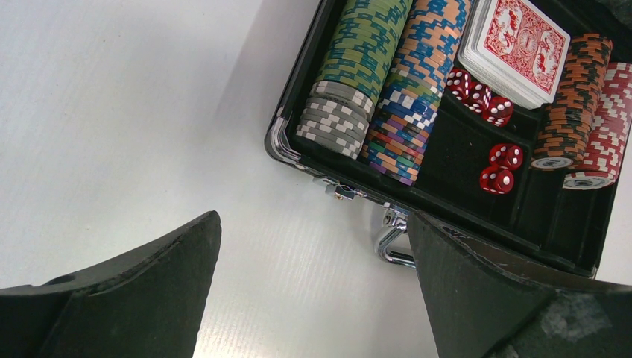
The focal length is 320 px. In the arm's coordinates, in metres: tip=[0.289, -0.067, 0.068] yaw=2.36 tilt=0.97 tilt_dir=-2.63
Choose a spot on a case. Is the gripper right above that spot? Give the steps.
Case: pixel (545, 221)
Where the gripper would land: (279, 210)
Gap right in the picture ≈ 0.223 m
Gap up in the picture ≈ -0.016 m
Picture right, in the arm's axes = (cos(yaw), sin(yaw)) = (cos(2.36), sin(2.36)) = (-0.710, 0.704)
Picture up, in the arm's axes = (-sin(yaw), cos(yaw)) = (-0.704, -0.710)
Move = gap right × picture right + gap up × picture up = 0.223 × (-0.710, 0.704) + (-0.016) × (-0.704, -0.710) = (-0.147, 0.168) m
Target = tip + move = (0.289, -0.067) + (-0.147, 0.168) = (0.142, 0.101) m
Distance to move = √((-0.147)² + 0.168²) = 0.223 m
Lined up (within 0.02 m)? 0.223 ≥ 0.02, so no
